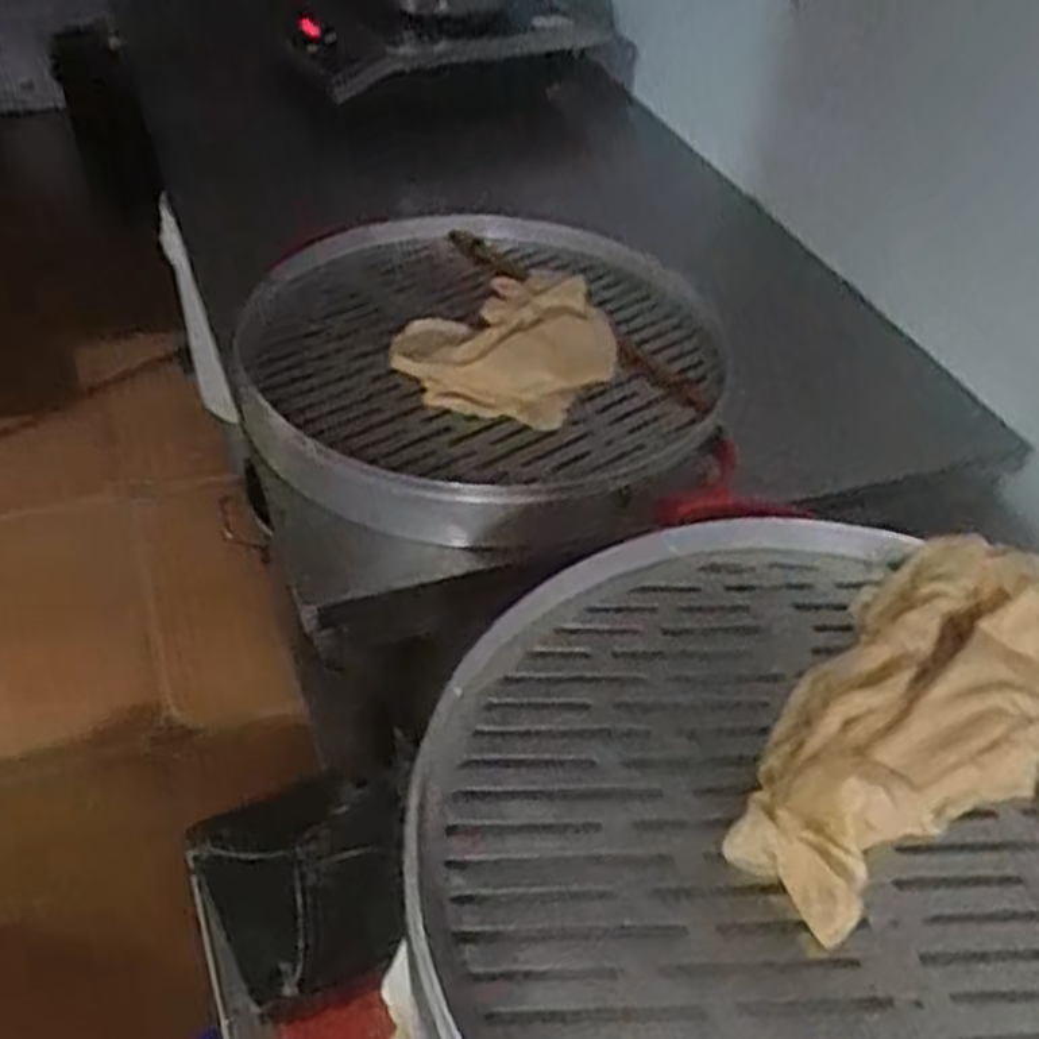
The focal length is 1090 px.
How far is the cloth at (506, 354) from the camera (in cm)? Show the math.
Opposite edges: (389, 354), (618, 354)
Real span ≈ 21.8 cm
Span in the image = 618 − 389 = 229 px
Distance from the camera = focal length × real span ÷ span in the image = 1090 × 21.8 ÷ 229 = 103.8 cm
